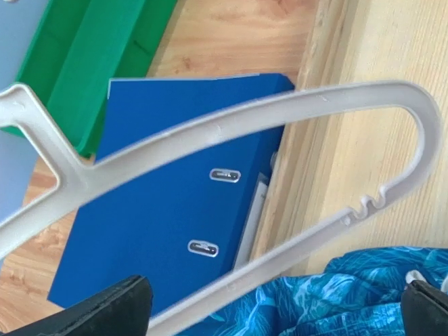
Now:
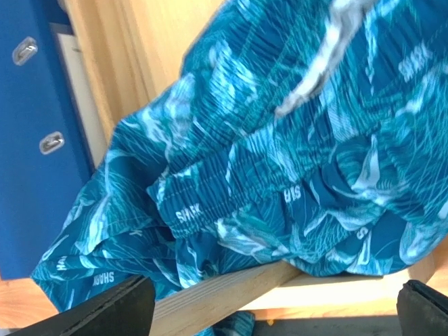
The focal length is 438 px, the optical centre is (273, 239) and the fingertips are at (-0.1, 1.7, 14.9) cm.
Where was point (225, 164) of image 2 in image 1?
out of view
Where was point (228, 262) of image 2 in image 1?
out of view
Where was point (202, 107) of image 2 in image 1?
[358, 312]
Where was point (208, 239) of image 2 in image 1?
out of view
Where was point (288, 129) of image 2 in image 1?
out of view
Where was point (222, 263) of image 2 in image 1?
out of view
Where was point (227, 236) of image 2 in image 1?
out of view
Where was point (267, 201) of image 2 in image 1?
out of view
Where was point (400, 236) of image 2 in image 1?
out of view
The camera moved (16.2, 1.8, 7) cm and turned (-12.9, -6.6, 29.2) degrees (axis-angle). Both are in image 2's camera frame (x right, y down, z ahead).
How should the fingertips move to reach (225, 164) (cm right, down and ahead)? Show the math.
Same point in image 1: out of view, so can't triangulate
Estimated depth: about 29.2 cm
Right of the camera = (x - centre x) * depth / focal length = (225 - 273) * 29.2 / 438 = -3.2 cm
Down from the camera = (y - centre y) * depth / focal length = (164 - 239) * 29.2 / 438 = -5.0 cm
From the fingertips = (right, down, depth) - fingertips = (-3.2, -5.0, 29.2) - (-0.1, 1.7, 14.9) = (-3.1, -6.7, 14.3) cm
If I closed now, would that point be between the fingertips? no
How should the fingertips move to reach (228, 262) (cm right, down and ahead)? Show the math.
Same point in image 1: out of view, so can't triangulate
Estimated depth: about 31.3 cm
Right of the camera = (x - centre x) * depth / focal length = (228 - 273) * 31.3 / 438 = -3.2 cm
Down from the camera = (y - centre y) * depth / focal length = (262 - 239) * 31.3 / 438 = 1.6 cm
From the fingertips = (right, down, depth) - fingertips = (-3.2, 1.6, 31.3) - (-0.1, 1.7, 14.9) = (-3.1, -0.1, 16.4) cm
If I closed now, would that point be between the fingertips? no
